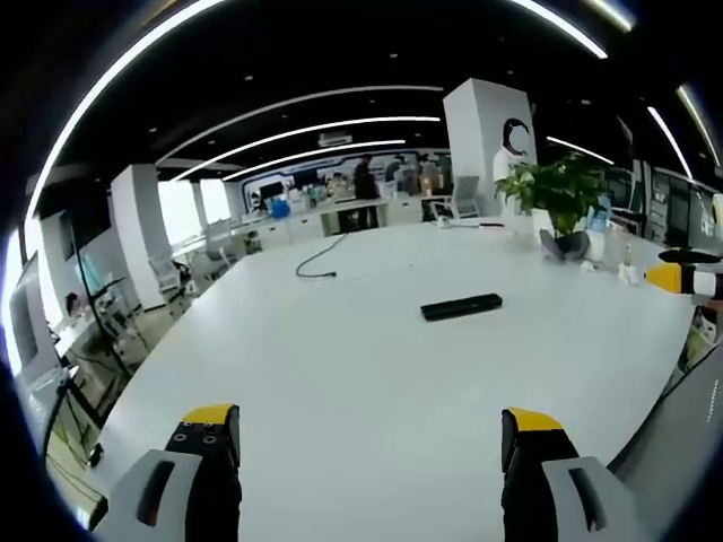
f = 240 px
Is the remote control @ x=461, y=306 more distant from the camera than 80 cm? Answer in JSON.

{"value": false}

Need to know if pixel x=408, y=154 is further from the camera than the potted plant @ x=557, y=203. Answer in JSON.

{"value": true}

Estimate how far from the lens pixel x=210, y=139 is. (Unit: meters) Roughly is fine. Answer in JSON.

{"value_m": 2.97}

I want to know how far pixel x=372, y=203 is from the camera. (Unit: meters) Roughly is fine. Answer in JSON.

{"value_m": 2.91}

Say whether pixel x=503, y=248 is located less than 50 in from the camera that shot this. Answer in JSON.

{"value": true}

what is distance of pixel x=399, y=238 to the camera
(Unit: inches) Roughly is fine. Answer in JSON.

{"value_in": 36}

